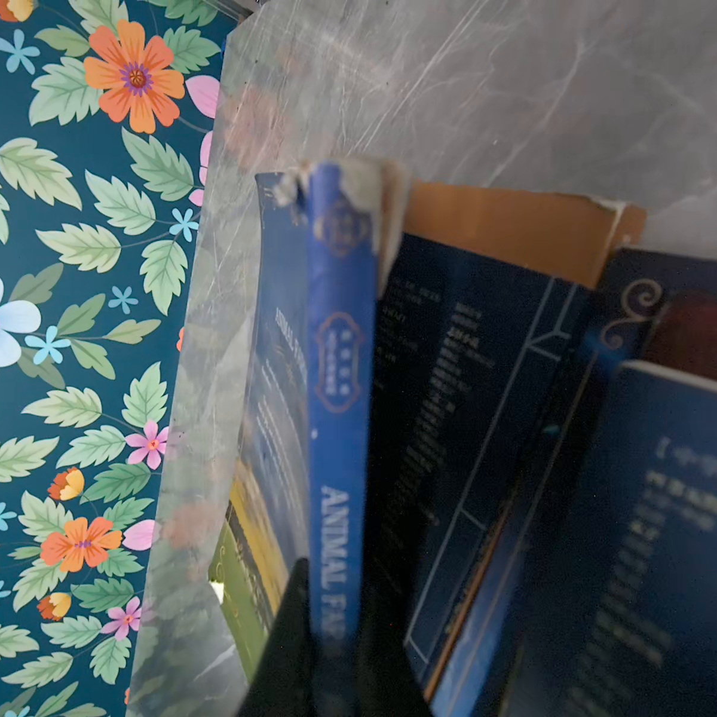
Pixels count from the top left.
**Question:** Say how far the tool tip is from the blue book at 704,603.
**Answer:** Estimated at 7.7 centimetres.

